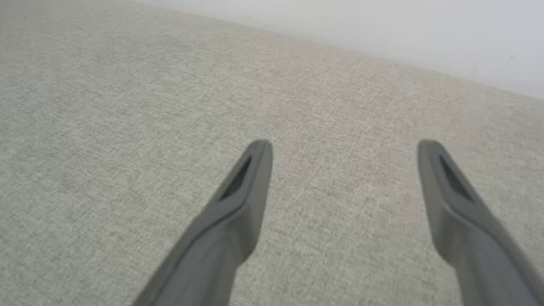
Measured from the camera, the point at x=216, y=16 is 62.9 centimetres away.
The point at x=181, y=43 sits 35.4 centimetres from the camera.
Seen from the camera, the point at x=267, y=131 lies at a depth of 23.5 centimetres.
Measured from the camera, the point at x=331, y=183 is 19.7 centimetres away.
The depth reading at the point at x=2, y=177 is 21.6 centimetres.
